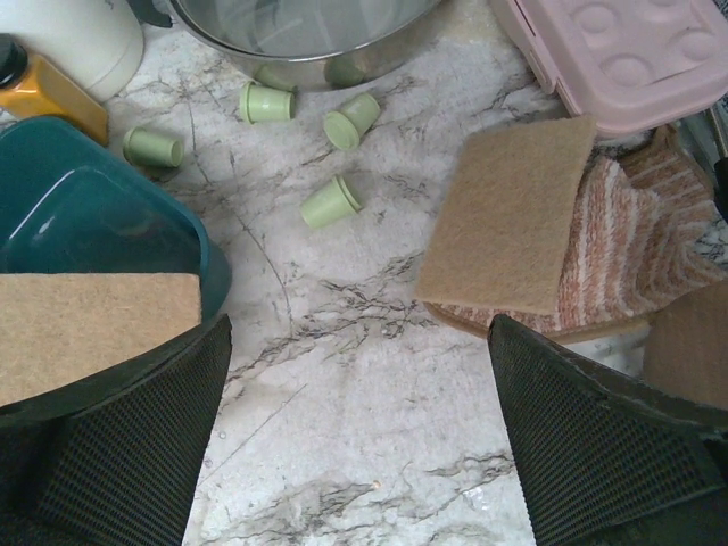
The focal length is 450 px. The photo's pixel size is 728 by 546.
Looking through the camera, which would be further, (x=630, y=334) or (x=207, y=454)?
(x=207, y=454)

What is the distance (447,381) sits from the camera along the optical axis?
322 millimetres

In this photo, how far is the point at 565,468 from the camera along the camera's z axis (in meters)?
0.094

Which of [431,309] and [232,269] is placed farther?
[232,269]

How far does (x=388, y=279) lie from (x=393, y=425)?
10.9 centimetres

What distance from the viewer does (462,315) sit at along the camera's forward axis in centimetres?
31.6

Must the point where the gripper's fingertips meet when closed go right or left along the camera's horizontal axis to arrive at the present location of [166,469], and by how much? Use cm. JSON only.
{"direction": "left", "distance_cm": 4.0}

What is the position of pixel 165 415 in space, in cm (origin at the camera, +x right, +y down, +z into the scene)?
(-4.6, 3.2, 10.1)

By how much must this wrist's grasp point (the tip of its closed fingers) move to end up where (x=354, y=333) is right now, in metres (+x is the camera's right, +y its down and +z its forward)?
(-0.004, 0.027, 0.194)

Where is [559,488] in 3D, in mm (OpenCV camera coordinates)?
(42, 47, 97)

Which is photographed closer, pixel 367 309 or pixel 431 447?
pixel 431 447

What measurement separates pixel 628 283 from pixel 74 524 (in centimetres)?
28.0

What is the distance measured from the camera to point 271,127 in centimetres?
40.5

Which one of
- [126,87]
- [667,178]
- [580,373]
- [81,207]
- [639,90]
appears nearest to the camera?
[580,373]

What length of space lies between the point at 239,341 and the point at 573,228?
0.840 feet

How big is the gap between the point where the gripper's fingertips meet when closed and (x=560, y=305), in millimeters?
158

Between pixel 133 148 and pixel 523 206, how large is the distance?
0.329m

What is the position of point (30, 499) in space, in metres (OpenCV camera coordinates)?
(-0.047, 0.031, 0.061)

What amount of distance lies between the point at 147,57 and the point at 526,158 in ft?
1.284

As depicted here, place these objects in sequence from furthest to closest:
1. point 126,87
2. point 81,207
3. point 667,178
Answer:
point 126,87
point 81,207
point 667,178

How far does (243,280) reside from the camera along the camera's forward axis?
0.369 m

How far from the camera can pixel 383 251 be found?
0.356 metres

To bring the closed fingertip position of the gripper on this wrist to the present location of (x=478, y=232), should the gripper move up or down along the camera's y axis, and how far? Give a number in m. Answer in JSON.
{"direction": "up", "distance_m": 0.047}

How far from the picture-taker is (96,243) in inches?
15.69

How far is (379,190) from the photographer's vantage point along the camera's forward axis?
0.371 m

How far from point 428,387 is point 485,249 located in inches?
4.24

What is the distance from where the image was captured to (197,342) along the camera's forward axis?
11.9 centimetres
